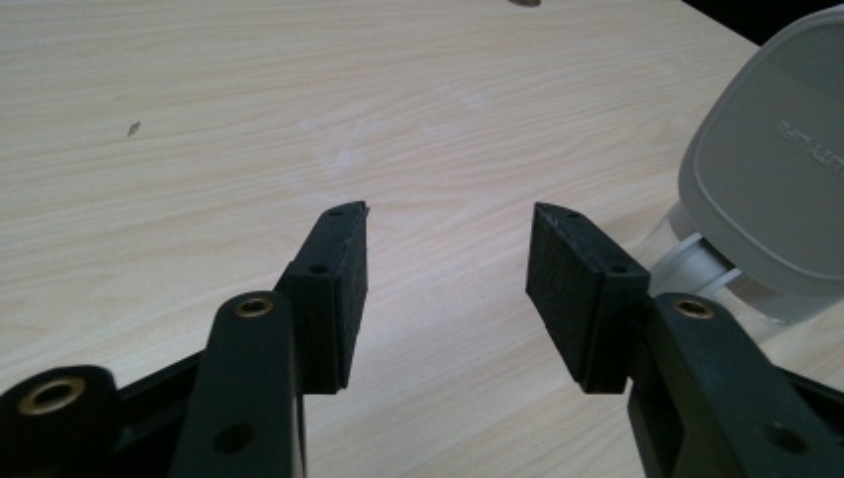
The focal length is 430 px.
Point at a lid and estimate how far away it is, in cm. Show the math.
Location: (771, 170)
Endpoints: (761, 48), (761, 281)
Size in pixels = 281 − 48 = 233 px
Actual size ≈ 8.1 cm
Distance from the camera = focal length × actual size ÷ size in pixels = 430 × 8.1 ÷ 233 = 14.9 cm
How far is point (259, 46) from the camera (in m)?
0.38
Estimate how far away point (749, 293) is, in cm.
18.0
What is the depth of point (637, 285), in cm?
8.0
